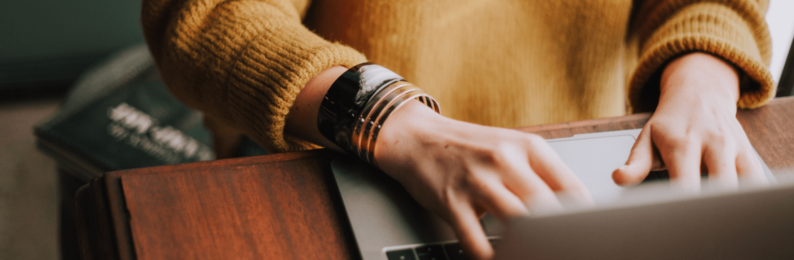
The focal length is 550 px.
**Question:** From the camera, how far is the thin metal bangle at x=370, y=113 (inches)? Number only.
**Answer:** 15.2

